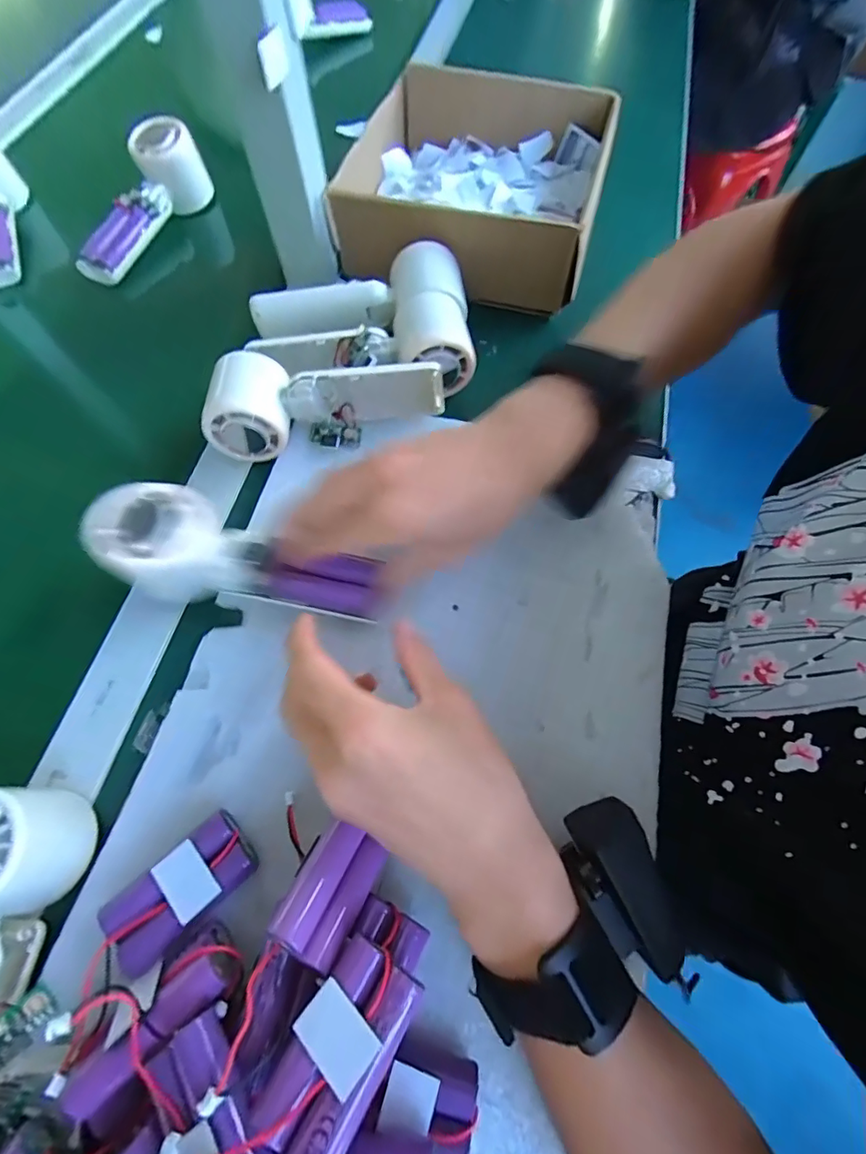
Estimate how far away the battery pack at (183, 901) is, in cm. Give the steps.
Endpoints: (116, 957), (249, 842)
True size ≈ 8.7 cm
Size in pixels = √((249 - 116)² + (957 - 842)²) = 176 px
Focal length ≈ 480 px
Distance from the camera = focal length · true size / size in pixels = 480 · 8.7 / 176 = 23.7 cm
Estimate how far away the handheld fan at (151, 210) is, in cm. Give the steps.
Endpoints: (179, 119), (107, 287)
True size ≈ 17.7 cm
Size in pixels = √((179 - 107)² + (287 - 119)²) = 183 px
Distance from the camera = focal length · true size / size in pixels = 480 · 17.7 / 183 = 46.4 cm
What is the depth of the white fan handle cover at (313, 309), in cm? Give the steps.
Endpoints: (251, 316), (393, 301)
True size ≈ 11.3 cm
Size in pixels = √((393 - 251)² + (316 - 301)²) = 143 px
Distance from the camera = focal length · true size / size in pixels = 480 · 11.3 / 143 = 37.9 cm
